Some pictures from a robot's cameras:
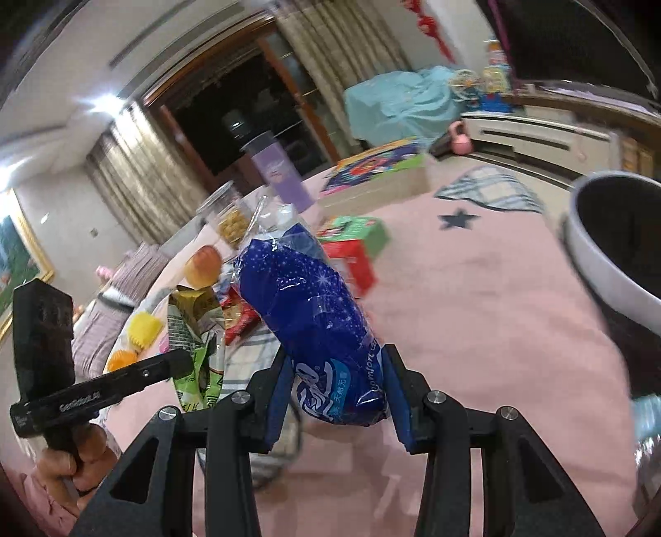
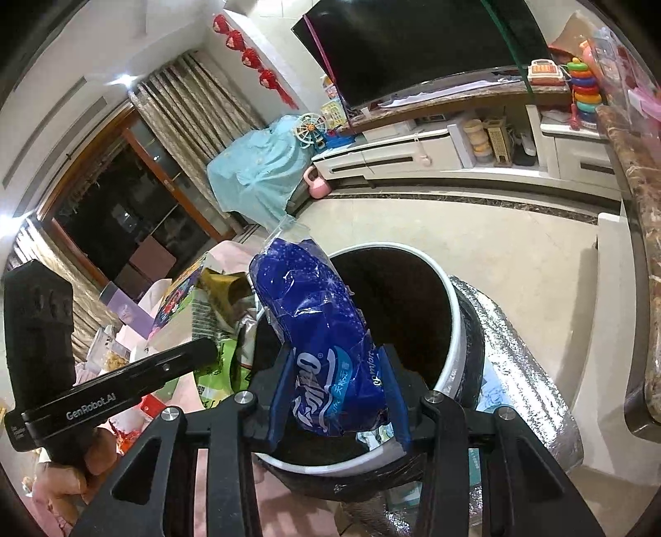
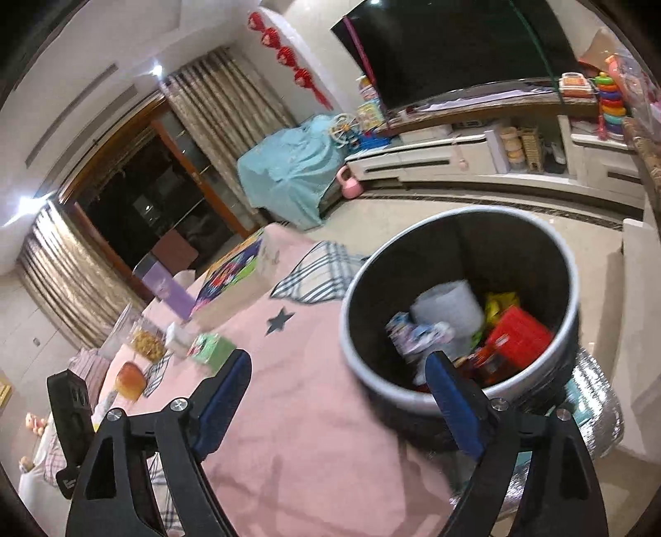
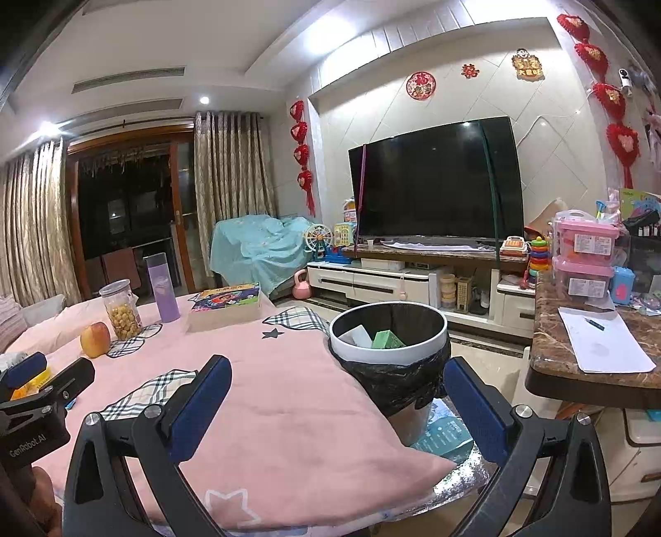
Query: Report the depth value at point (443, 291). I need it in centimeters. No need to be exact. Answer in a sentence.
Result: The distance between the camera and point (443, 291) comes out to 138 cm.
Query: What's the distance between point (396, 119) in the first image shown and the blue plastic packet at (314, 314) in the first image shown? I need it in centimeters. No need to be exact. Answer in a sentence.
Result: The real-world distance between point (396, 119) in the first image shown and the blue plastic packet at (314, 314) in the first image shown is approximately 188 cm.
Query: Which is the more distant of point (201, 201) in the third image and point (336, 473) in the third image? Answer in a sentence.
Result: Between point (201, 201) in the third image and point (336, 473) in the third image, the greater distance from the camera belongs to point (201, 201) in the third image.
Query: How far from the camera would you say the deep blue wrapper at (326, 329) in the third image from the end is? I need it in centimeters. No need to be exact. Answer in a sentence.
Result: Along the camera's viewing axis, the deep blue wrapper at (326, 329) in the third image from the end is 11 cm out.
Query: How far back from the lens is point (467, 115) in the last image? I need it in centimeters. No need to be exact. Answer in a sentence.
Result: The distance between the lens and point (467, 115) in the last image is 121 cm.
